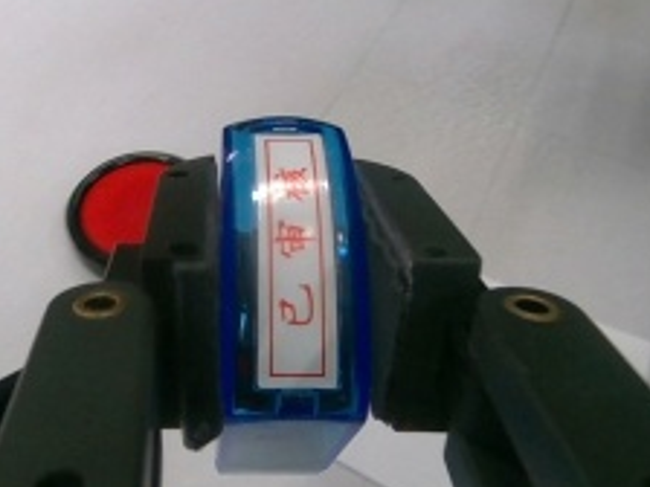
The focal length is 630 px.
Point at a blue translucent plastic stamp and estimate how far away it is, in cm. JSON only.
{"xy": [294, 320], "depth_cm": 9.8}
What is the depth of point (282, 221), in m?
0.101
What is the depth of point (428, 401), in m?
0.093
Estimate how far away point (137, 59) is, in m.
0.353
